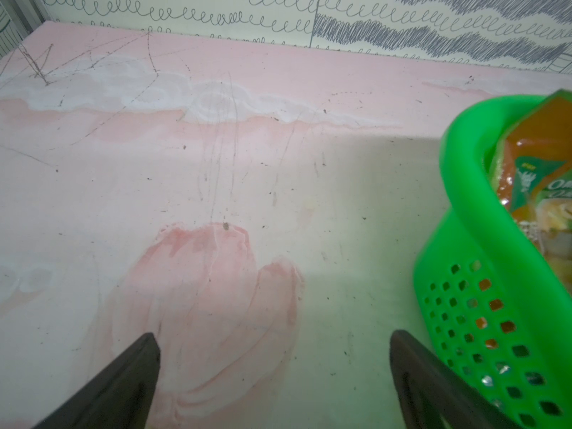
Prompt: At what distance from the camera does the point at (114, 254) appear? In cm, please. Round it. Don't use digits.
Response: fifteen centimetres

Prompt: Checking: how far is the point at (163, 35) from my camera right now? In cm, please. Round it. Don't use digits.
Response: thirty-one centimetres

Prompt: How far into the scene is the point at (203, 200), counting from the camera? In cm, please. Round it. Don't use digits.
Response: eighteen centimetres

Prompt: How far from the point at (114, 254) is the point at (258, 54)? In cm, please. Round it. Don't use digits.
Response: twenty-eight centimetres

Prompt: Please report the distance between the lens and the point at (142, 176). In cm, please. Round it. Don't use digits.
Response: nineteen centimetres

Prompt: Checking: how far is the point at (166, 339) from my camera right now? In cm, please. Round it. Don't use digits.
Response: thirteen centimetres

